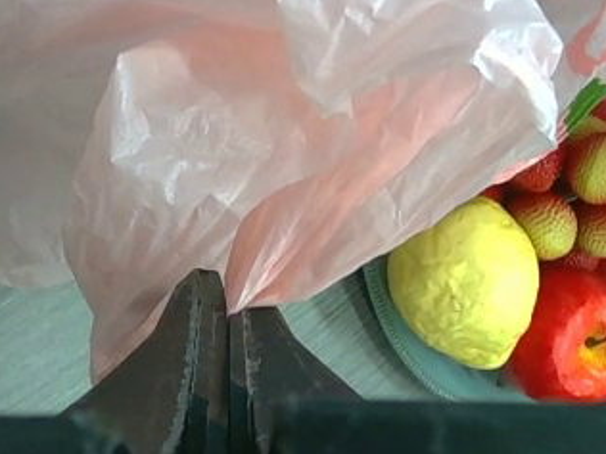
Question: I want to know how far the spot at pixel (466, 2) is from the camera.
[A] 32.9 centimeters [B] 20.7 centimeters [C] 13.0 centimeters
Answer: [C]

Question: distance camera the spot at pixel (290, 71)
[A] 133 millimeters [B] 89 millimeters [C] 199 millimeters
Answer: [A]

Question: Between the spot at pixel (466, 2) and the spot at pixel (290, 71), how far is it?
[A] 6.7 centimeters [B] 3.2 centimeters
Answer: [B]

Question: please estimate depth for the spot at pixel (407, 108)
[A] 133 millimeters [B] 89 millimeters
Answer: [A]

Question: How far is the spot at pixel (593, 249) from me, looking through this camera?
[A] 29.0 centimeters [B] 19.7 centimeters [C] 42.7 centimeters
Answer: [C]

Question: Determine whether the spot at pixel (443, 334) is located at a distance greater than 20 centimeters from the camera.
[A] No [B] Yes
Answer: [B]

